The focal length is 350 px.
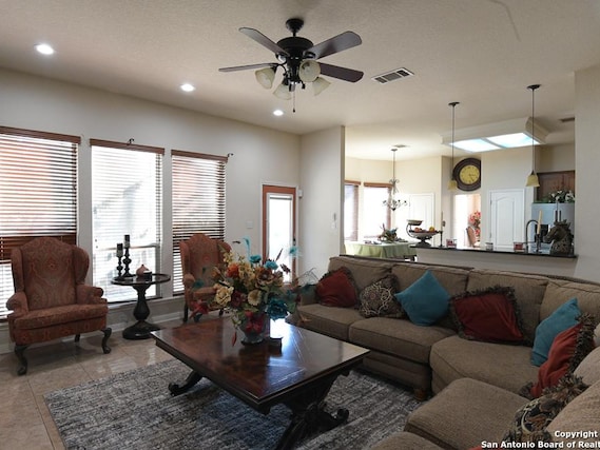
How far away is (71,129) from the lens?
4048 millimetres

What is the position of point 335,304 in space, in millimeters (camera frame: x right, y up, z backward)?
(374, -837, -3693)

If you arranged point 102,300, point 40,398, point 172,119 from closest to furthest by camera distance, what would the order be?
point 40,398 < point 102,300 < point 172,119

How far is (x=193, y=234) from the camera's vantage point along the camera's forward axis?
5152 millimetres

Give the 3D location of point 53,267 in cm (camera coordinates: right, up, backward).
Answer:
(-271, -46, -371)

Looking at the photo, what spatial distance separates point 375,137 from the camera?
23.1ft

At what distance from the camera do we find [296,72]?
109 inches

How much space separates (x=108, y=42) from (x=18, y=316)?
2639 millimetres

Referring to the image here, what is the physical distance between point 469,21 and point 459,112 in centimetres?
275

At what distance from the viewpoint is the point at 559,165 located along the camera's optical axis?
25.0 feet

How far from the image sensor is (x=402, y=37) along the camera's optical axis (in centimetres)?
312

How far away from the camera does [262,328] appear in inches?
93.3

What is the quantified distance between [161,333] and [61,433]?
83 cm

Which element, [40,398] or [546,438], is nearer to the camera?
[546,438]

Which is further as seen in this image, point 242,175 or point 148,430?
point 242,175

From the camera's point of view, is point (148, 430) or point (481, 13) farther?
point (481, 13)

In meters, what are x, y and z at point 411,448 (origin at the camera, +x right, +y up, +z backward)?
(0.45, -0.91, -1.43)

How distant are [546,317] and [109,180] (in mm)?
4722

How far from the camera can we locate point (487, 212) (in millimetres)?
7832

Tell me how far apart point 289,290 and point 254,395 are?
0.75 m

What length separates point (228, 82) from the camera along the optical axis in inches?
161

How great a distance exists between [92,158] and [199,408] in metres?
3.31

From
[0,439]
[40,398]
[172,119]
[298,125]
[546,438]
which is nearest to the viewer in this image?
[546,438]
